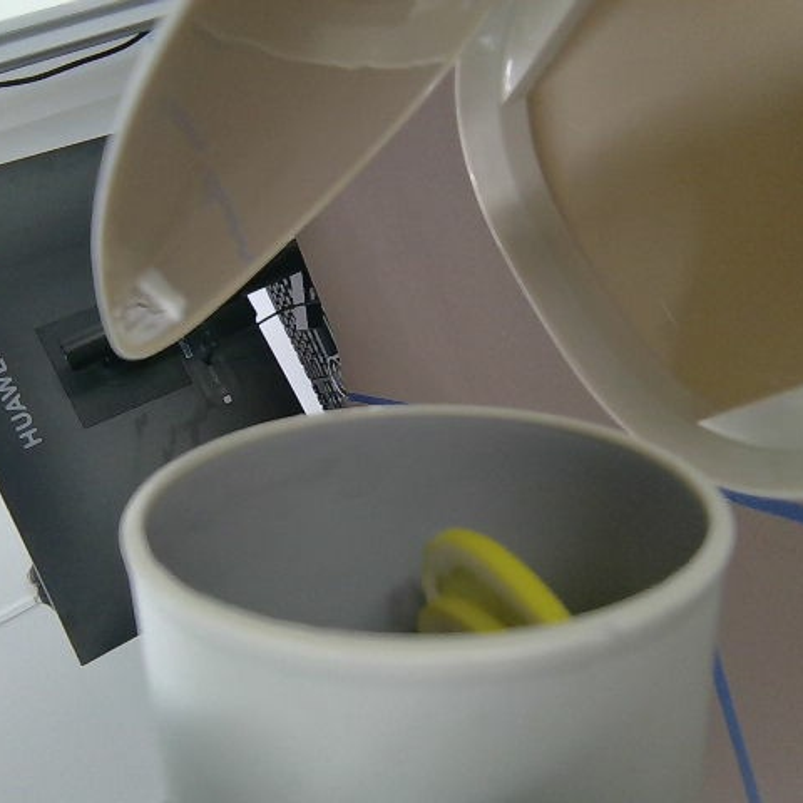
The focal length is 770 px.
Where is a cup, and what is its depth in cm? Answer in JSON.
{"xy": [275, 542], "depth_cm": 14.4}
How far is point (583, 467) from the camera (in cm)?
14.3
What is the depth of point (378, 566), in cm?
15.3
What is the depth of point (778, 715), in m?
0.412
